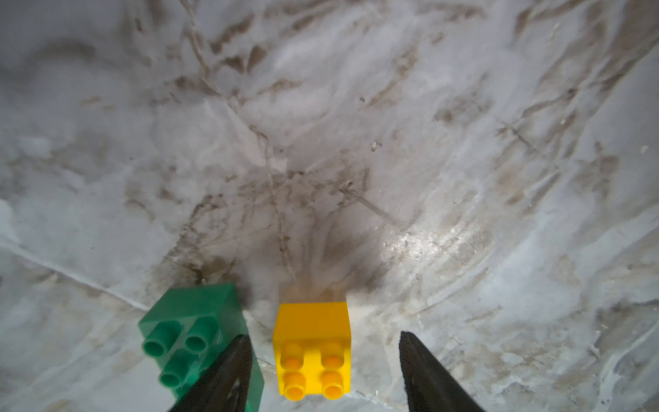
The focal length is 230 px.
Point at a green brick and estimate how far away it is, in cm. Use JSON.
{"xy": [193, 322], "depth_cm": 8.9}
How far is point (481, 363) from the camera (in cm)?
12.5
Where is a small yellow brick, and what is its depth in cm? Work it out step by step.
Location: (312, 327)
Endpoints: (274, 352), (350, 350)
Size in the image = sqrt((350 - 274)^2 + (352 - 350)^2) = 76 px
Actual size ≈ 3.1 cm
Depth = focal length * actual size / size in the image = 230 * 3.1 / 76 = 9.4 cm
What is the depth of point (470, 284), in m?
0.108
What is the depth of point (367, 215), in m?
0.096
